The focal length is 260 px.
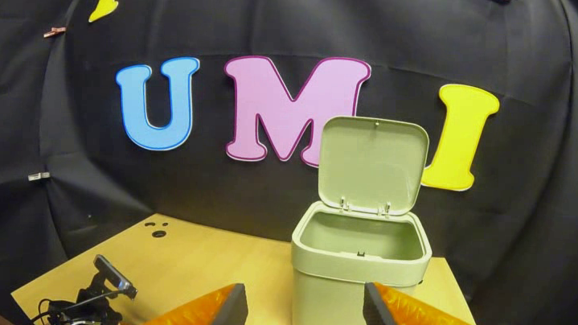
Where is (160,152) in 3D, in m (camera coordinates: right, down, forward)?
(-0.408, -0.042, 0.755)

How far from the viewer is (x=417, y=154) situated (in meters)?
0.423

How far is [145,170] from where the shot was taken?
2.630ft

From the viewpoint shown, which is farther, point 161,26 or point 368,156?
point 161,26

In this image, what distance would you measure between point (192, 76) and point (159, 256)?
0.595m

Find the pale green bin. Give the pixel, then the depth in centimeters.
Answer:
(358,275), 28.7 centimeters

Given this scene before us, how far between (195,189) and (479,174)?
84.5 centimetres

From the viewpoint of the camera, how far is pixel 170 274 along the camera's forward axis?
0.589m

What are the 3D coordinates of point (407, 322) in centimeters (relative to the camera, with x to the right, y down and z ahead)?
(5.2, 8.0, 8.6)

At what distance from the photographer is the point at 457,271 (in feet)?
2.204

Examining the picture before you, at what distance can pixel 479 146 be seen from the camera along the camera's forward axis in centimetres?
52.7

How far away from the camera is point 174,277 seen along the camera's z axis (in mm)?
582

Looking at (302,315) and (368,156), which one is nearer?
(302,315)

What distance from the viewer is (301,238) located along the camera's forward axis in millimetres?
365

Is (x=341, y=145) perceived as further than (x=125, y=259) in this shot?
No

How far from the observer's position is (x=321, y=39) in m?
0.545

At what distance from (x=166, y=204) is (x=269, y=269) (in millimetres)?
500

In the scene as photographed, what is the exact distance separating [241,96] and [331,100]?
22.4cm
